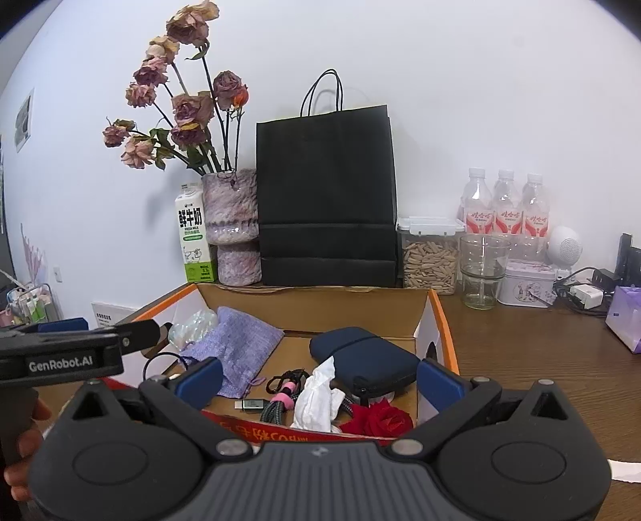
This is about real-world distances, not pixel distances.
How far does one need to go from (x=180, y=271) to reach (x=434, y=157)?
0.730m

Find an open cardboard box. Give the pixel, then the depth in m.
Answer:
[361, 305], 0.368 m

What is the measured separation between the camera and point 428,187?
1.788 feet

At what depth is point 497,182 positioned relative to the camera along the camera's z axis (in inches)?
19.13

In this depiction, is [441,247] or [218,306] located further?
[441,247]

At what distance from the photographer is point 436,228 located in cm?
45.5

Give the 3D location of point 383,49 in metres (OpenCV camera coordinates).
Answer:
(0.130, -0.494, 0.457)

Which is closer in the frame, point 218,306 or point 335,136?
point 218,306

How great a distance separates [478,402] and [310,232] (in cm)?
48.3

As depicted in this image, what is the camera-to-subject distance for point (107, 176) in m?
0.790

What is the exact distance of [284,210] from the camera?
1.754ft

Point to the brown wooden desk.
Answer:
(541, 361)

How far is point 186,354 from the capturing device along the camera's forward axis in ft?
0.918

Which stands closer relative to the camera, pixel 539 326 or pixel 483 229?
pixel 539 326

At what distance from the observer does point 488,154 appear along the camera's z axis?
18.85 inches

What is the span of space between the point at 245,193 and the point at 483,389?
1.851 ft

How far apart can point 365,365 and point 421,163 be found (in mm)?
450

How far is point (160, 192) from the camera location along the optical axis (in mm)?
743

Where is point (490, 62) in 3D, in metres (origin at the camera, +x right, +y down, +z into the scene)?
(0.344, -0.461, 0.398)
